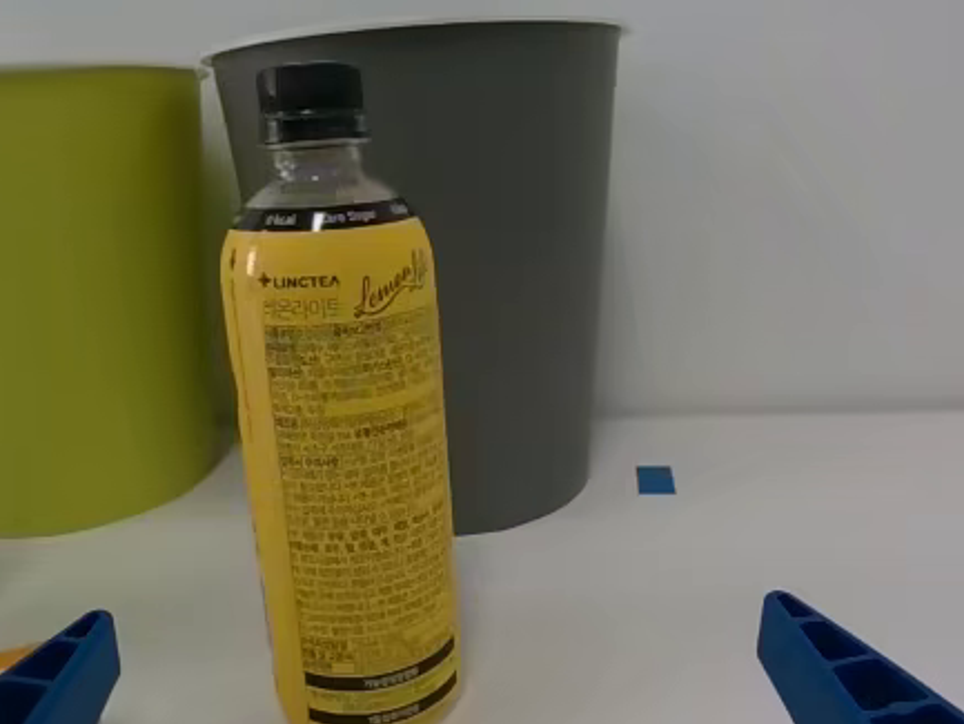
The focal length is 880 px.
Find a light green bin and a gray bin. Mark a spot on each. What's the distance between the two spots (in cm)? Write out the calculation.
Light green bin: pixel (56, 292), depth ≈ 41.5 cm
Gray bin: pixel (502, 263), depth ≈ 37.9 cm
Difference across the image ≈ 21.0 cm
Depth difference = 41.5 − 37.9 = 3.6 cm
Distance = √(difference across the image² + depth difference²) = √(21.0² + 3.6²) = 21.3 cm
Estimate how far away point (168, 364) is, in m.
0.47
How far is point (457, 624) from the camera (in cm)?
29.0
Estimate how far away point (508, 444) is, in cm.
40.9
